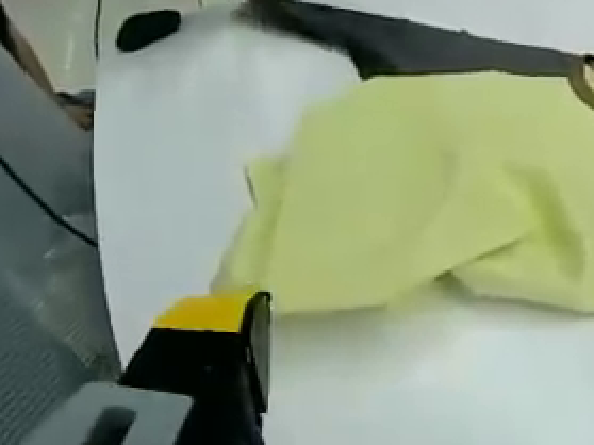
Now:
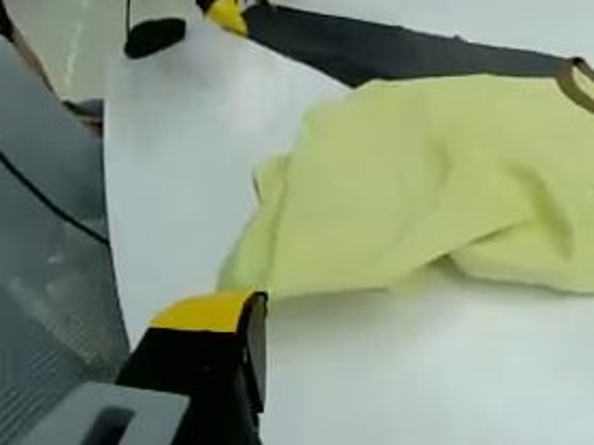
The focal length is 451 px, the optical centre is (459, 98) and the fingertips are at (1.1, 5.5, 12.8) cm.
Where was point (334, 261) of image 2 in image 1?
[331, 276]
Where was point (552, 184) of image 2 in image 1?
[562, 193]
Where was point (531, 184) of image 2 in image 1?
[539, 193]
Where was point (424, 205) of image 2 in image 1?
[427, 213]
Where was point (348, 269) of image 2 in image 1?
[346, 281]
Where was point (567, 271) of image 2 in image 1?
[576, 289]
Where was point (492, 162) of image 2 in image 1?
[500, 168]
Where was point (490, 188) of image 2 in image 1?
[497, 197]
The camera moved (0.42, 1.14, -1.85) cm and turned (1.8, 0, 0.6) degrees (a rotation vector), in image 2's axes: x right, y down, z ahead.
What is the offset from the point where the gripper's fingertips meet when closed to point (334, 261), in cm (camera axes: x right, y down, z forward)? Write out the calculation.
Match in image 1: (331, 276)
Lens distortion: too large to triangulate
Depth by eye ~ 22.6 cm
Right of the camera ~ -6.7 cm
Down from the camera ~ 8.8 cm
Offset = (right, down, depth) - fingertips = (-6.7, 8.8, 22.6) - (1.1, 5.5, 12.8) = (-7.8, 3.3, 9.8) cm
Would the fingertips close on that exact spot? no
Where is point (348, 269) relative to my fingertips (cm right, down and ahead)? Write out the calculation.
Match in image 1: (346, 281)
Lens distortion: too large to triangulate
Depth by eye ~ 22.4 cm
Right of the camera ~ -6.0 cm
Down from the camera ~ 9.2 cm
Offset = (right, down, depth) - fingertips = (-6.0, 9.2, 22.4) - (1.1, 5.5, 12.8) = (-7.1, 3.7, 9.6) cm
Would the fingertips close on that exact spot? no
